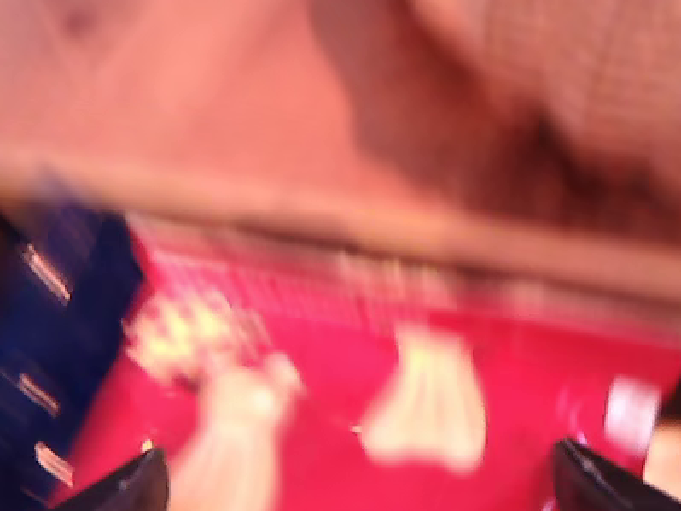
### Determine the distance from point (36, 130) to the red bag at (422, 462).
20.2cm

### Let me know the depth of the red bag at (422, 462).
14.9cm

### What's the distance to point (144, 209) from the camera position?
18.9cm

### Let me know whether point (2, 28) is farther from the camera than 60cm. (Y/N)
N

